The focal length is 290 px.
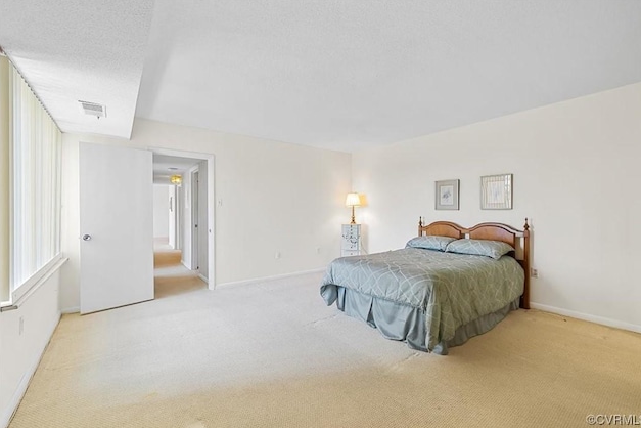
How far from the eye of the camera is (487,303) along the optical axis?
277 centimetres

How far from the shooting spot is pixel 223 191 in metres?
4.46

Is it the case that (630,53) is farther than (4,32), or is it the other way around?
(630,53)

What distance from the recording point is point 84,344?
2.60 metres

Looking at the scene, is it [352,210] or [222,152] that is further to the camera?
[352,210]

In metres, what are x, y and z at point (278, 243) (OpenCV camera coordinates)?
(-0.73, 0.51, 5.06)

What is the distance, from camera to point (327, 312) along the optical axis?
11.0ft

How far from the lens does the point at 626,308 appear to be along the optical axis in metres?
2.85

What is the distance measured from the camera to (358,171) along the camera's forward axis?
597cm

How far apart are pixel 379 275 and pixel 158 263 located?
18.5 ft

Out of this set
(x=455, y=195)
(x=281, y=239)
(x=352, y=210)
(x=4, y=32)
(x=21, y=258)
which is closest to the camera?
(x=4, y=32)

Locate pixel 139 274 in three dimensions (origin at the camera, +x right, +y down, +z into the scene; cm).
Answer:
(-233, 78, 373)

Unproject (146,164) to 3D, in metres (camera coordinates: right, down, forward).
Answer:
(-2.25, -0.64, 3.74)

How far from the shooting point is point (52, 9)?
4.45ft

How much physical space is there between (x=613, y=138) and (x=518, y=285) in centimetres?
179

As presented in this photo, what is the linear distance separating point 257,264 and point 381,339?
270cm

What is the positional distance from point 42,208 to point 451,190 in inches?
189

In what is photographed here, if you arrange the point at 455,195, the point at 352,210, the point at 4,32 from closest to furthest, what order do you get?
the point at 4,32 → the point at 455,195 → the point at 352,210

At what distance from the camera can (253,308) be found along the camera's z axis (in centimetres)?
351

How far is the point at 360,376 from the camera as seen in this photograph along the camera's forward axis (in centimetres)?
208

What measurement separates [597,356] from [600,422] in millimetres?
956

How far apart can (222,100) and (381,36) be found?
1948 mm

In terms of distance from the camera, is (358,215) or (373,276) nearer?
(373,276)
